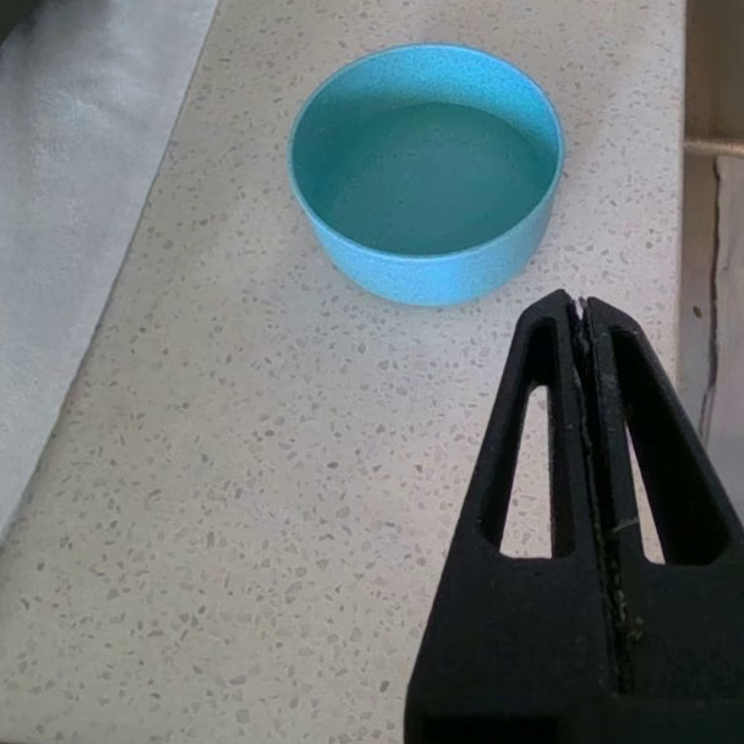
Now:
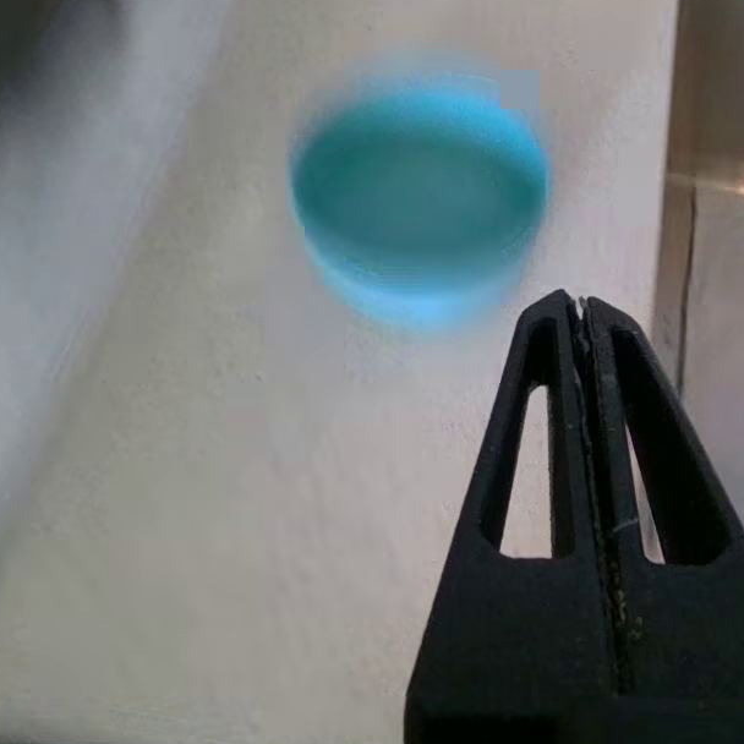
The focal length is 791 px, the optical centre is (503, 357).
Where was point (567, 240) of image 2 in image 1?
[585, 214]
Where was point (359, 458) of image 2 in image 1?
[378, 441]
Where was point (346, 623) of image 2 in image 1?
[373, 613]
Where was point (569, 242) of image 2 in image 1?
[588, 217]
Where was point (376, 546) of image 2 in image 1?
[400, 531]
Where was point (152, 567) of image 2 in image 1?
[168, 564]
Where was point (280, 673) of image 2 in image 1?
[306, 669]
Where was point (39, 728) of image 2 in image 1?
[57, 737]
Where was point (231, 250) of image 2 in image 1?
[237, 237]
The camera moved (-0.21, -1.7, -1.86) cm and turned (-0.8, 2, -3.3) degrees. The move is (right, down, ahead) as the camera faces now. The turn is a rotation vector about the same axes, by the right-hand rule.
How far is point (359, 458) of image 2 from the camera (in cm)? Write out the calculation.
In image 1: (378, 441)
Lens distortion: small
With the camera's turn undone = (378, 441) rotated by (0.8, -2, 3.3) degrees = (345, 422)
Disparity in y = 422 - 458 = -36 px
Pixels from centre = 422 - 357 = 65 px
Depth = (focal length * move down - pixels from centre * move ahead) / disparity = (791 * (-1.7) - 65 * (-1.86)) / (-36) = (-1344.7 - (-120.9)) / (-36) = -1223.8 / (-36) = 34.0 cm
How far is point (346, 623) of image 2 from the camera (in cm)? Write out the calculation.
In image 1: (373, 613)
Lens distortion: small
With the camera's turn undone = (373, 613) rotated by (0.8, -2, 3.3) degrees = (331, 594)
Disparity in y = 594 - 623 = -29 px
Pixels from centre = 594 - 357 = 237 px
Depth = (focal length * move down - pixels from centre * move ahead) / disparity = (791 * (-1.7) - 237 * (-1.86)) / (-29) = (-1344.7 - (-440.82)) / (-29) = -903.88 / (-29) = 31.2 cm
